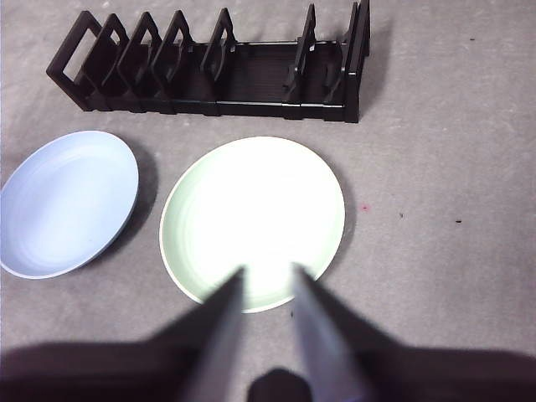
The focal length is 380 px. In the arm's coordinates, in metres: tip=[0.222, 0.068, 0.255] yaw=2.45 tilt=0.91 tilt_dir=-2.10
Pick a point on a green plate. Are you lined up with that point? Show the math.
Green plate: pixel (250, 209)
Where the gripper would land if lowered straight down: (326, 362)
Gap right in the picture: about -0.075 m
Gap up in the picture: about 0.159 m
Picture right, in the arm's axes = (cos(yaw), sin(yaw)) = (cos(2.45), sin(2.45)) = (-0.770, 0.638)
Picture up, in the arm's axes = (-sin(yaw), cos(yaw)) = (-0.638, -0.770)
Move = gap right * picture right + gap up * picture up = -0.075 * (-0.770, 0.638) + 0.159 * (-0.638, -0.770) = (-0.044, -0.170) m
New position = tip + move = (0.222, 0.068) + (-0.044, -0.170) = (0.178, -0.102) m
Distance to move = sqrt((-0.044)^2 + (-0.170)^2) = 0.176 m
Lined up (within 0.02 m)? 0.176 >= 0.02, so no
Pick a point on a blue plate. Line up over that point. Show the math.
Blue plate: pixel (68, 206)
Where the gripper would land if lowered straight down: (326, 362)
Gap right in the picture: about -0.313 m
Gap up in the picture: about 0.186 m
Picture right, in the arm's axes = (cos(yaw), sin(yaw)) = (cos(2.45), sin(2.45)) = (-0.770, 0.638)
Picture up, in the arm's axes = (-sin(yaw), cos(yaw)) = (-0.638, -0.770)
Move = gap right * picture right + gap up * picture up = -0.313 * (-0.770, 0.638) + 0.186 * (-0.638, -0.770) = (0.122, -0.343) m
New position = tip + move = (0.222, 0.068) + (0.122, -0.343) = (0.344, -0.275) m
Distance to move = sqrt(0.122^2 + (-0.343)^2) = 0.364 m
Lined up to begin with (within 0.02 m)? 0.364 >= 0.02, so no
